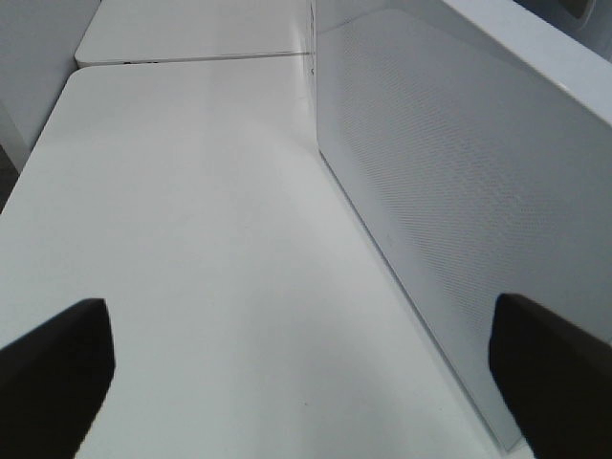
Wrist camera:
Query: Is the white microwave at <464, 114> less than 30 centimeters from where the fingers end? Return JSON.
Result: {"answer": true}
